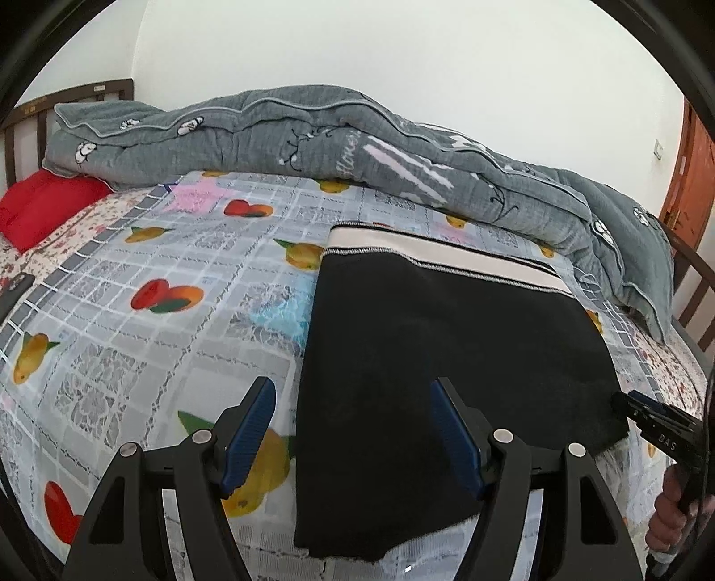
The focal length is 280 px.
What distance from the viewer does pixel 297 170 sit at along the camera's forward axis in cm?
47.6

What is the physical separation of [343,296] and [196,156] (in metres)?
0.490

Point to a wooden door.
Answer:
(692, 179)

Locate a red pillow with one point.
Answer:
[39, 206]

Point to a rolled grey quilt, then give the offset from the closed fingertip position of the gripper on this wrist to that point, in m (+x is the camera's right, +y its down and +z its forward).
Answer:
[312,134], offset (-0.081, -0.386, 0.336)

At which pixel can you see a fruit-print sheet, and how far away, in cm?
(133,313), 19.3 cm

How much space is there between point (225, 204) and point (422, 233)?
338 mm

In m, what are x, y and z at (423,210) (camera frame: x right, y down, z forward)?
(0.131, -0.186, 0.480)

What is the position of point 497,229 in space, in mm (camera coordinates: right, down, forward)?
(307, -172, 512)

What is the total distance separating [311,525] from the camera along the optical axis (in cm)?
10.7

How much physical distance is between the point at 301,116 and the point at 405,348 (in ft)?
1.710

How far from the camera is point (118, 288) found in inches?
8.32

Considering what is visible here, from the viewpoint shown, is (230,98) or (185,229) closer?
(185,229)

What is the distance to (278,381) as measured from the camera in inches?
7.15

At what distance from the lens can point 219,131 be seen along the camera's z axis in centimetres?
44.1

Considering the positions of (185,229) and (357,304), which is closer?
(357,304)

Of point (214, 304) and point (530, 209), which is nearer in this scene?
point (214, 304)

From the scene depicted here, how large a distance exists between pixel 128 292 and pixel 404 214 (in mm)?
434

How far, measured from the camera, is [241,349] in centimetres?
19.4

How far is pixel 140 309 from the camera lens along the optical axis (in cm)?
19.8

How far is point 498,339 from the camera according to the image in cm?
20.8
